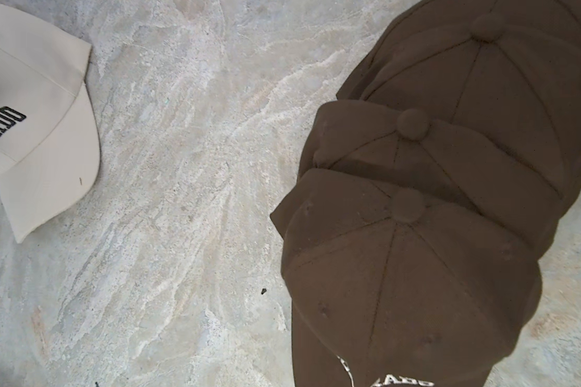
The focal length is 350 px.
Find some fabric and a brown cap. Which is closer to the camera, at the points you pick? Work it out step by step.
Fabric: at (27, 132), depth ≈ 39.0 cm
Brown cap: at (371, 141), depth ≈ 18.2 cm
Compare the depths: 18.2 < 39.0
Closer to the camera: brown cap
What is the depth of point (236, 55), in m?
0.352
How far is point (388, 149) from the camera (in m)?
0.177
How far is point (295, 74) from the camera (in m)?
0.334
